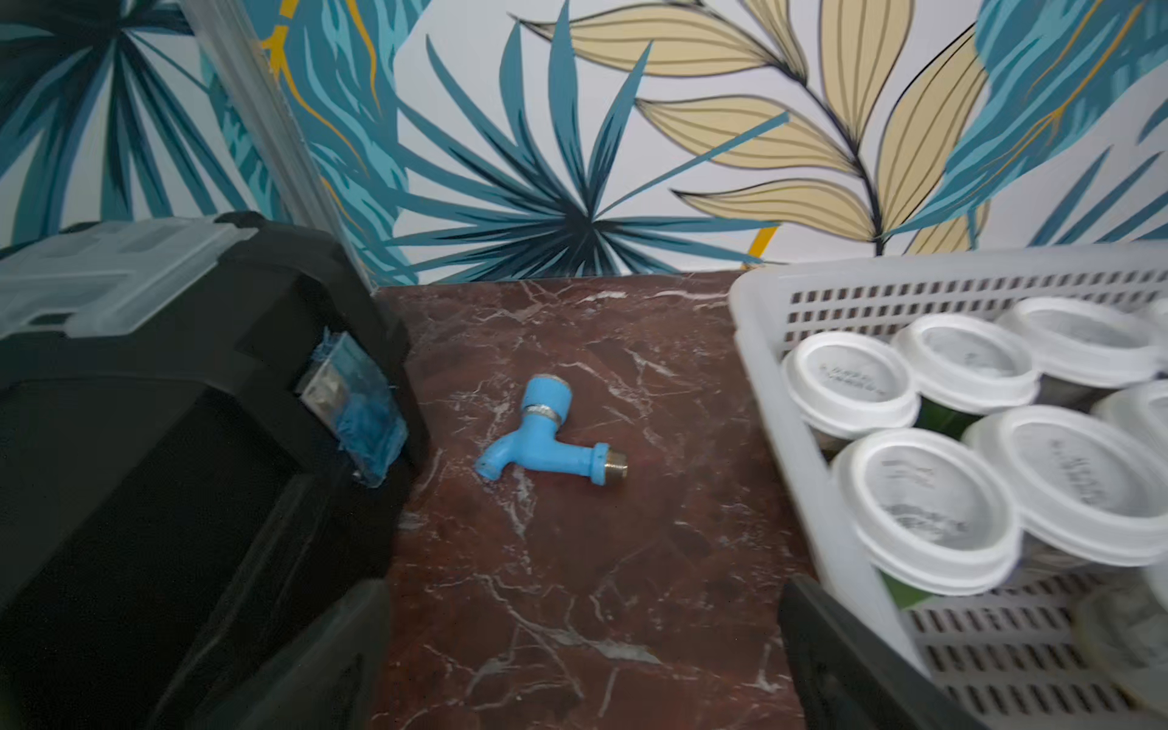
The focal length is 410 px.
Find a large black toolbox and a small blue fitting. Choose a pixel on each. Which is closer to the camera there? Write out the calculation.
Large black toolbox: at (159, 443), depth ≈ 13.0 cm
Small blue fitting: at (543, 435), depth ≈ 30.1 cm
Compare the depths: 13.0 < 30.1
Closer: large black toolbox
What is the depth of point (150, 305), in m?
0.163
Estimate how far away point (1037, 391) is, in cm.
24.9
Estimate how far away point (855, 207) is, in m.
0.468
